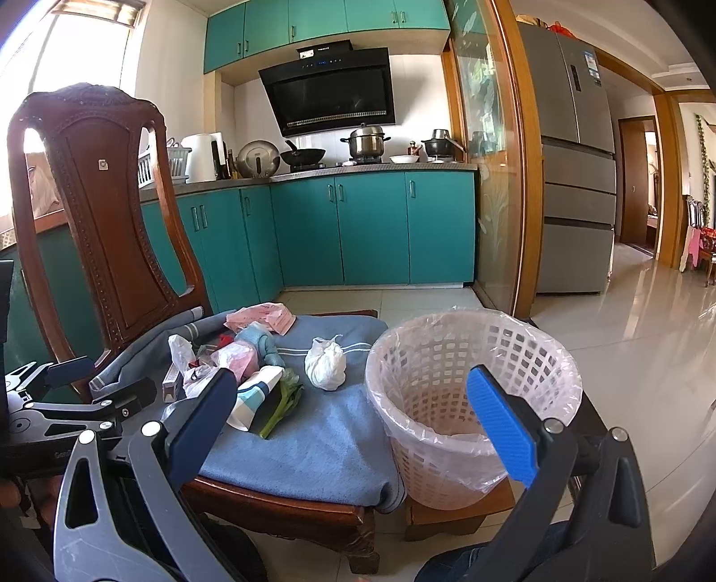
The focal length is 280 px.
Which is at a greater distance from the camera, the bin seen at [438, 397] or the cup seen at [253, 399]?
=> Probably the bin.
Determine whether the spot at [536, 306] is positioned at a distance of less than 60 cm from the camera. (Y/N)
=> N.
At what distance from the camera does the low wooden stool seen at [457, 515] appear? Give it in cm.
=> Maybe 31 cm.
